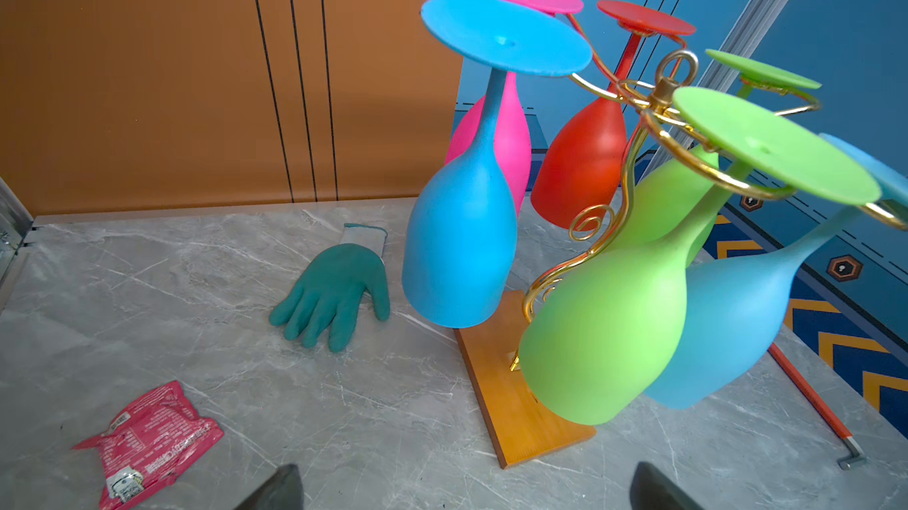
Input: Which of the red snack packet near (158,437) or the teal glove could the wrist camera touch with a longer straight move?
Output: the teal glove
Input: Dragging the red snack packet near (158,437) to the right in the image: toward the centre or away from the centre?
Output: toward the centre
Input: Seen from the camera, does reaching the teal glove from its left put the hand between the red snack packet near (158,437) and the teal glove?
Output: yes
